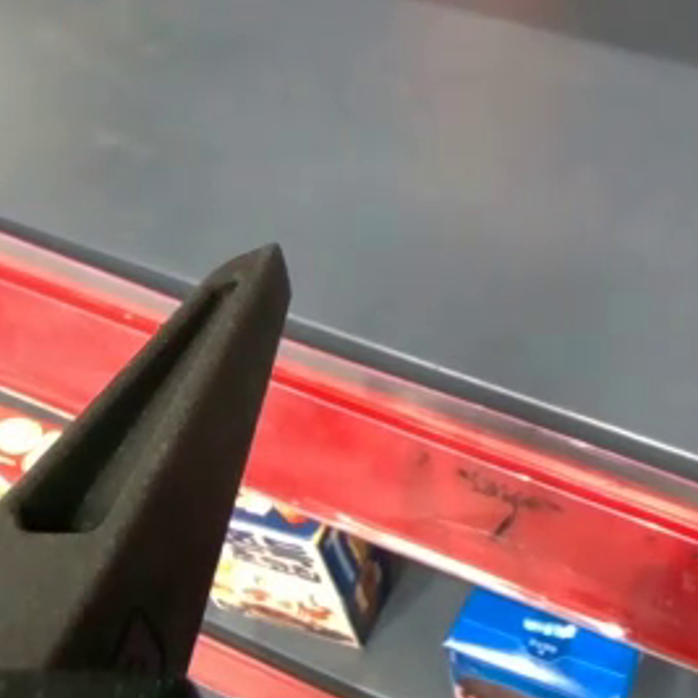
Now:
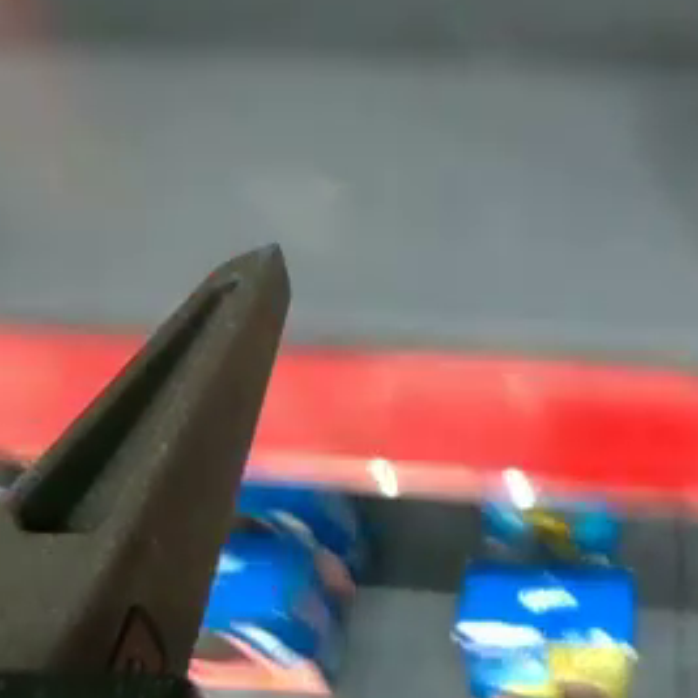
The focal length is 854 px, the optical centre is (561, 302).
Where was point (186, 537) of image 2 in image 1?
on the gripper
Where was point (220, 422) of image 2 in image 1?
on the gripper
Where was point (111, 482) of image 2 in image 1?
on the gripper
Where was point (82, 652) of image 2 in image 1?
on the gripper
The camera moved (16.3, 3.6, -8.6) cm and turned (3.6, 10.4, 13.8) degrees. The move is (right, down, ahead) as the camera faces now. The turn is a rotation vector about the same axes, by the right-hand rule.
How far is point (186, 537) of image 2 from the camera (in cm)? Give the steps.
In image 1: it moves with the camera, so can't triangulate
Depth by eye ≈ 8.7 cm
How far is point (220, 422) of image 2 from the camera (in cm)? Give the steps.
In image 1: it moves with the camera, so can't triangulate
Depth by eye ≈ 9.7 cm
